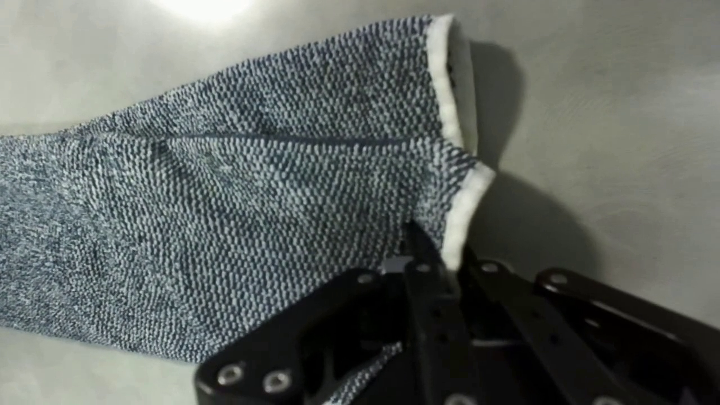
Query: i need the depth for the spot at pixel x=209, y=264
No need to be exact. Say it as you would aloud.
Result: Twenty-one centimetres.
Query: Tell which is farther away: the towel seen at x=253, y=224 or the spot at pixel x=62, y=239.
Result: The spot at pixel x=62, y=239.
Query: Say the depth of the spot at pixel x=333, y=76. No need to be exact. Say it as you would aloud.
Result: Eighteen centimetres.
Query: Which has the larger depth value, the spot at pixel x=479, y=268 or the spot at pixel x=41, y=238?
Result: The spot at pixel x=41, y=238.
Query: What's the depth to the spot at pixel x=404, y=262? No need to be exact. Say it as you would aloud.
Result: Fifteen centimetres.
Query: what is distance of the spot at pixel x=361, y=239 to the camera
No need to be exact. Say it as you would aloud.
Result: Eighteen centimetres.
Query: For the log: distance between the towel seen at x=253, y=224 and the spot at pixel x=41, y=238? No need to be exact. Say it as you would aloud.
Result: Sixteen centimetres.
